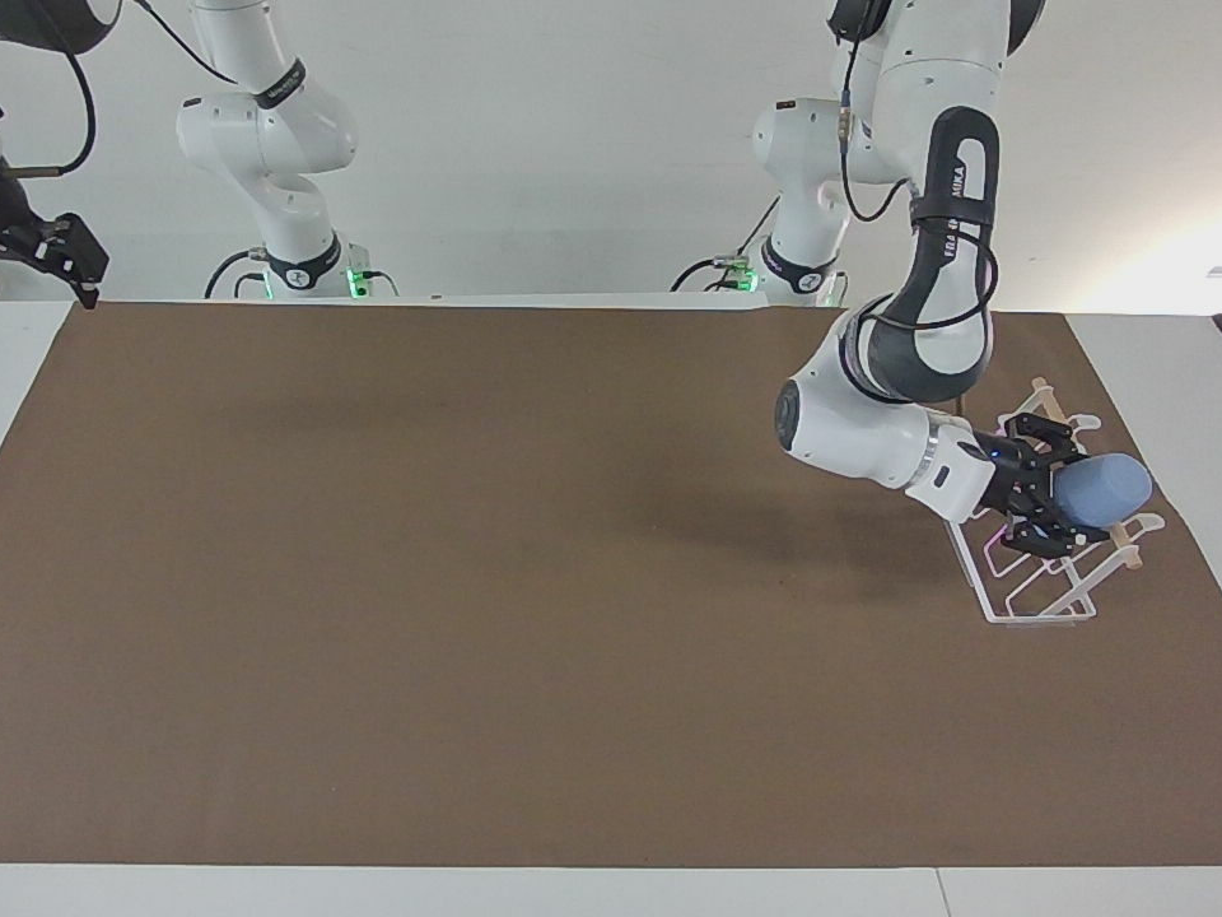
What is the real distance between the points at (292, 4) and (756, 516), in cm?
125.5
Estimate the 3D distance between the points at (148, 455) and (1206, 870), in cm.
131.1
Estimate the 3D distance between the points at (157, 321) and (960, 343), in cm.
110.1
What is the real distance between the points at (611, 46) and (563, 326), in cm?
68.8
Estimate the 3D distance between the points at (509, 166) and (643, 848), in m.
1.432
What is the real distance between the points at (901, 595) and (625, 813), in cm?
43.3
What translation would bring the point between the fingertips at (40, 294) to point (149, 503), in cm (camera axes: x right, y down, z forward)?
-4.9, 21.0, 29.8
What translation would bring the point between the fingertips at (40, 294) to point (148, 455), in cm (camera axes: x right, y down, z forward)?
-7.3, 14.6, 34.3
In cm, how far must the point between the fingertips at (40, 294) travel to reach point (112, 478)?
38.2
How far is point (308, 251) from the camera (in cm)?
125.1
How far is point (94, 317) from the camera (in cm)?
121.3
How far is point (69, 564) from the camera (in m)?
0.968
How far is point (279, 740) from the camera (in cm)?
85.1
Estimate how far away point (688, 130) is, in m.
1.685
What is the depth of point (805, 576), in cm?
97.4
